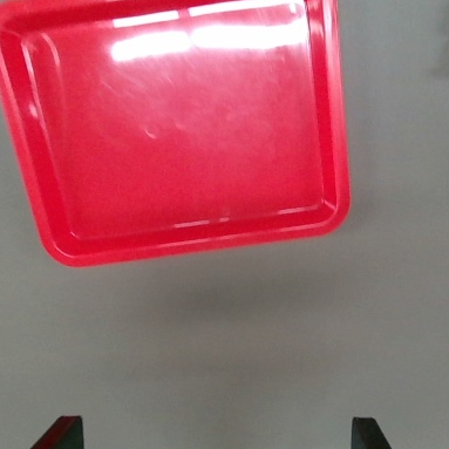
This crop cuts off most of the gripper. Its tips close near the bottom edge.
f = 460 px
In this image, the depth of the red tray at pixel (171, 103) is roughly 46.6 cm.
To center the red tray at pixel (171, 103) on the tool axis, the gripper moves 6.8 cm to the left and 19.1 cm up.
